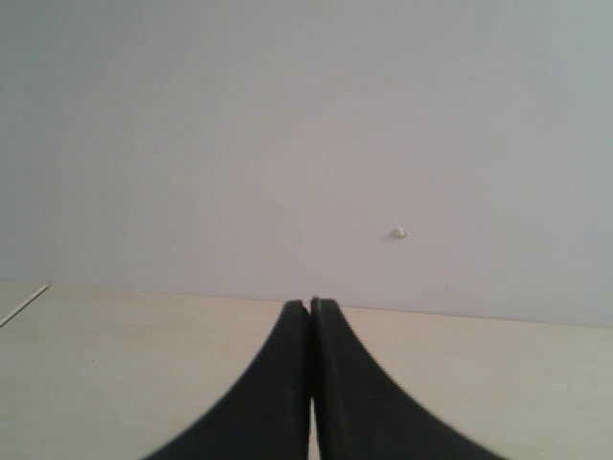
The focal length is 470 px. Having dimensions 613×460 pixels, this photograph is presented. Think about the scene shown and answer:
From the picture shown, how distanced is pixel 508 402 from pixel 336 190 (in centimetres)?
32.8

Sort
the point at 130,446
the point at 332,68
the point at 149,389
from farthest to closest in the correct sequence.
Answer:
1. the point at 332,68
2. the point at 149,389
3. the point at 130,446

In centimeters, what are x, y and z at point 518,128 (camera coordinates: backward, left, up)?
(-60.8, -27.4, 10.2)

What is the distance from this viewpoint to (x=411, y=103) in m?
0.603

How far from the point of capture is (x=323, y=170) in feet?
2.117

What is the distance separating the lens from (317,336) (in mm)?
96

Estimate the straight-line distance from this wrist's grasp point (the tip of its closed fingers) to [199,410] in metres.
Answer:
0.428

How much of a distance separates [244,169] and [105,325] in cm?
28.3

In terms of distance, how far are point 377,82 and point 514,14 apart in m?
0.172

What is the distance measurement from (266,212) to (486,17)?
0.371m

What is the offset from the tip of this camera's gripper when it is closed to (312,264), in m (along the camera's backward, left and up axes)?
(-0.584, -0.011, -0.051)

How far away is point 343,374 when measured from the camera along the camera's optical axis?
0.081 metres

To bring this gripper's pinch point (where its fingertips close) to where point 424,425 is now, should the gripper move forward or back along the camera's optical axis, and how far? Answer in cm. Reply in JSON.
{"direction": "back", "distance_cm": 5.3}

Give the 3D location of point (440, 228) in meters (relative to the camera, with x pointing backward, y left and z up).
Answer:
(-0.669, -0.192, -0.028)

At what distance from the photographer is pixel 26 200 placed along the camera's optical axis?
27.21 inches

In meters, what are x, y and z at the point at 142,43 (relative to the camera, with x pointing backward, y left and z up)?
(-0.595, 0.203, 0.207)

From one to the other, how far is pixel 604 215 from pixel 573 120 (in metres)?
0.145

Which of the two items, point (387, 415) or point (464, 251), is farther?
point (464, 251)

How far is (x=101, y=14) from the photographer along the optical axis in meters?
0.584

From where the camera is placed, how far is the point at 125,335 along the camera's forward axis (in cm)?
62.1

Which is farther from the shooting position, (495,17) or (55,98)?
(55,98)

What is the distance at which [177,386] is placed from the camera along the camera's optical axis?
1.734 ft

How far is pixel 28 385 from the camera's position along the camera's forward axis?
51.4cm

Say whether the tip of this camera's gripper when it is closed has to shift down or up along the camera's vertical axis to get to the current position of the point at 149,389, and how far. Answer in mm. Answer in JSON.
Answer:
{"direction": "down", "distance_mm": 167}

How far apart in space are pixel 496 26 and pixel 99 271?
64.9cm

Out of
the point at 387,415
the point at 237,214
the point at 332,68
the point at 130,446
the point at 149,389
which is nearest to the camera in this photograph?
the point at 387,415

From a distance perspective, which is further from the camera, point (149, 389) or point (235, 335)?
point (235, 335)
